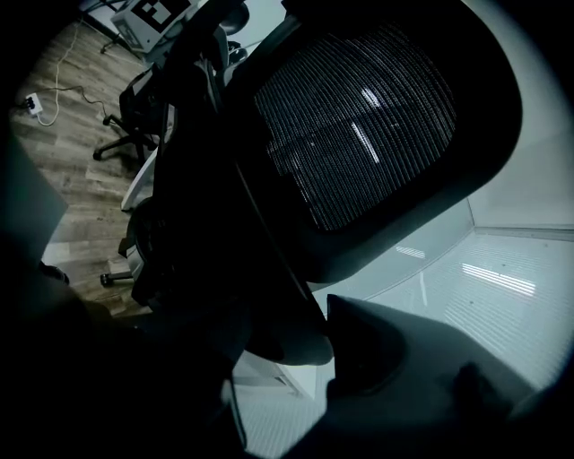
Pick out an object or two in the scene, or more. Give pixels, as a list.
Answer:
- backrest (359,117)

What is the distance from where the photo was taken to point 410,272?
2.495 ft

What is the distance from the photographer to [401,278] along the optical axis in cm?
77.0

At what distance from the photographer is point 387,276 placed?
0.807m
